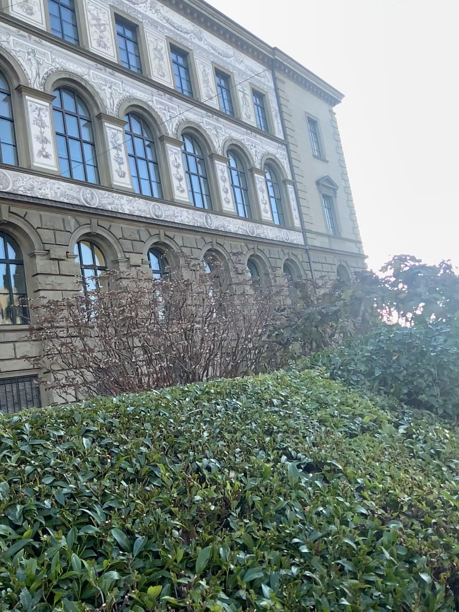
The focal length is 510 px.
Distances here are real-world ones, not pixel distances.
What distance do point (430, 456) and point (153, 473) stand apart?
150 centimetres

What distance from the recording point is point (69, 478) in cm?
159

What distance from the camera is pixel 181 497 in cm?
166

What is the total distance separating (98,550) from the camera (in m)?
1.35

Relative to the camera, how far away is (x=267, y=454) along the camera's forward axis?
2.09 metres

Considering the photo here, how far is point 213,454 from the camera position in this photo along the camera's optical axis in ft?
6.53

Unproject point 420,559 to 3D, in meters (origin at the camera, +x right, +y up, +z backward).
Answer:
(0.62, -0.83, -1.62)

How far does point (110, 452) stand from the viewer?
1849mm

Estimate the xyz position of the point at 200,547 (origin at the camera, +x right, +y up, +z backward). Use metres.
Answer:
(-0.08, -0.70, -1.43)

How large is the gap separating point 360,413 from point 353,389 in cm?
50

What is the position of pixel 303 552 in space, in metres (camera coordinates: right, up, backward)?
(0.22, -0.75, -1.51)

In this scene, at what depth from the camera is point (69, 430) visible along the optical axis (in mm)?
1946

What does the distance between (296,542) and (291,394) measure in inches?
55.9

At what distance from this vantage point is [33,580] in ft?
3.95

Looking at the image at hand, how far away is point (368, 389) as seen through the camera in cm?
347

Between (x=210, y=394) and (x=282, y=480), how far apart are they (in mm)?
937

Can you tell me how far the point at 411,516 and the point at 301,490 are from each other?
0.43m
